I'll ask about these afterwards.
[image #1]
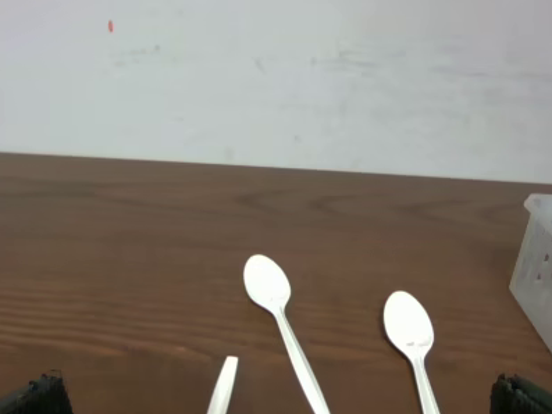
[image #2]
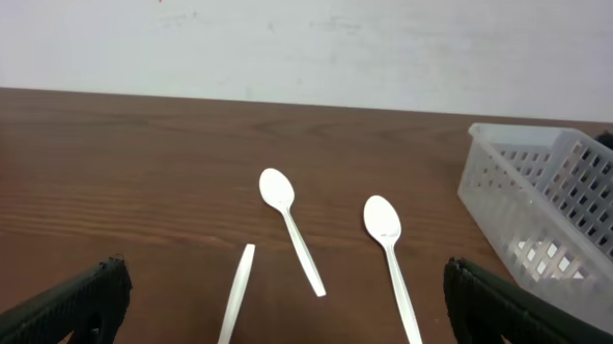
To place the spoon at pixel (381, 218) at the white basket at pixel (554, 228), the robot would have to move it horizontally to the right in the image.
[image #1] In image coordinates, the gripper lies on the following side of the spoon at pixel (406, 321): left.
